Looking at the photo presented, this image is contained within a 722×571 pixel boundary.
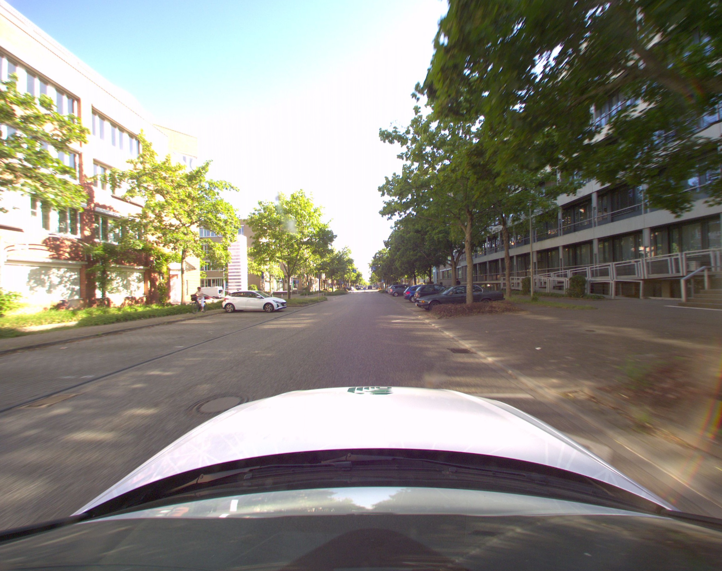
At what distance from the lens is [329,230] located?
25.8 m

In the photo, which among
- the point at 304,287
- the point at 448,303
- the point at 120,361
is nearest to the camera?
the point at 120,361

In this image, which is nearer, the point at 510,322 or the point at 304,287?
the point at 510,322

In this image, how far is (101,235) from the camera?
714 inches

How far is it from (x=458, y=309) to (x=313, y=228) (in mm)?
14572

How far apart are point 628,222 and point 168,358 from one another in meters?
25.6

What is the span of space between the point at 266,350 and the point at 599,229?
24877mm

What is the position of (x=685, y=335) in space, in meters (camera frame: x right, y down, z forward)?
(7.05, 1.12, 5.96)

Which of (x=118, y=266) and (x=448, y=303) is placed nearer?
(x=448, y=303)

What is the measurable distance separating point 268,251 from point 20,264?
13154mm

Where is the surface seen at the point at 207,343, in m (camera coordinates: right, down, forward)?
(-4.79, 1.76, 8.19)

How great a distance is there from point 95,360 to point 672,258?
83.0 feet

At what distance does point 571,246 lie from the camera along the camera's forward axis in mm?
24795

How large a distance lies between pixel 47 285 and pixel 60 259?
5.05 feet

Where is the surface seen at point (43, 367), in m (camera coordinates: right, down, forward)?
(-6.91, 1.75, 5.79)

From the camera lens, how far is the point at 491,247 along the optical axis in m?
41.5

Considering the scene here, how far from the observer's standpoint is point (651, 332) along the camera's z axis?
21.4 ft

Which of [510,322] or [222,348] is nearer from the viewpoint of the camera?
[222,348]

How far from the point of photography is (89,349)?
293 inches

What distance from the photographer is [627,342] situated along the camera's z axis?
5767 millimetres

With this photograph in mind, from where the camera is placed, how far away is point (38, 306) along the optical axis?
47.2 ft

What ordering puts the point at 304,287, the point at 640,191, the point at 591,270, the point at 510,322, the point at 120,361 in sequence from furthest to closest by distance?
1. the point at 304,287
2. the point at 591,270
3. the point at 510,322
4. the point at 640,191
5. the point at 120,361

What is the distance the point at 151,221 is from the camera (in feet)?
59.5
